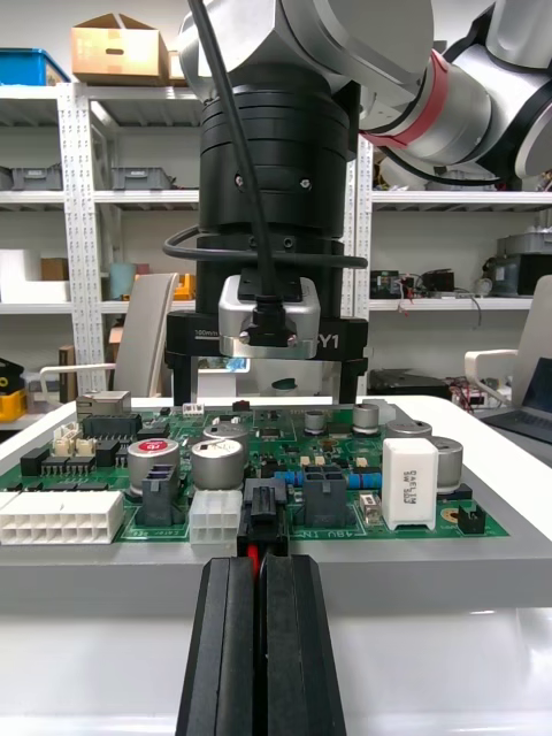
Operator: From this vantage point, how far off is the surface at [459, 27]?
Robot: 2.630 meters
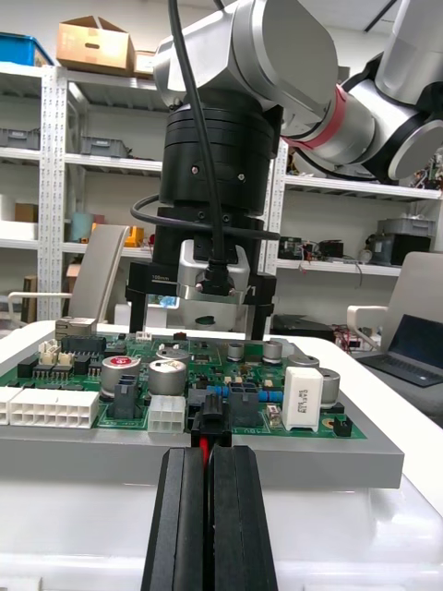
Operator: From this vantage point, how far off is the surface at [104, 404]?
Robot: 0.168 meters
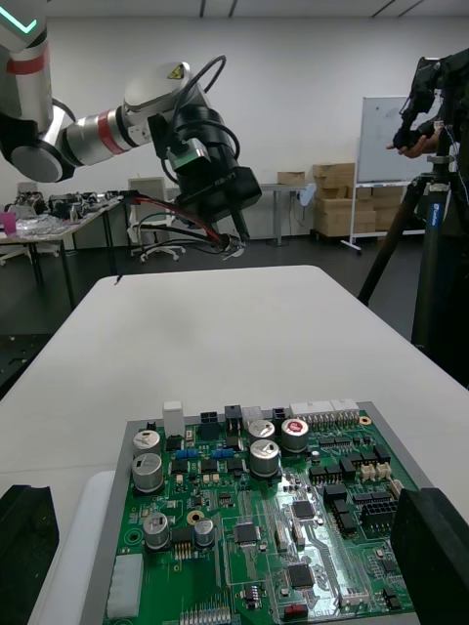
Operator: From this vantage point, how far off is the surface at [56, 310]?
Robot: 3.145 meters
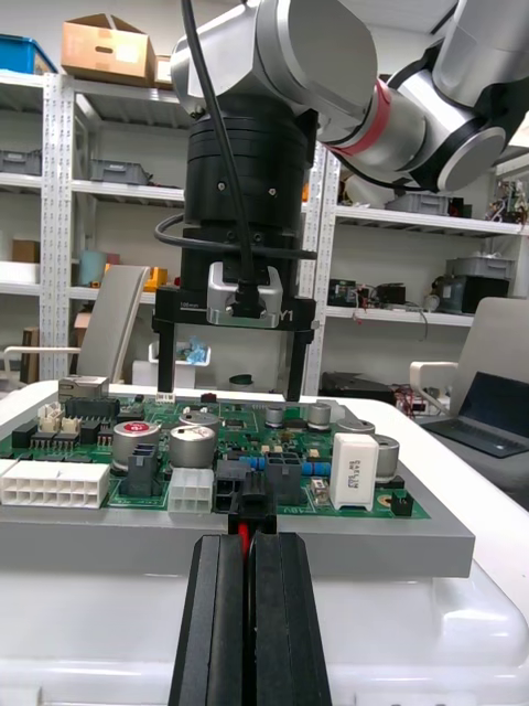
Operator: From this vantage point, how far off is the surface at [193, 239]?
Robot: 0.295 meters
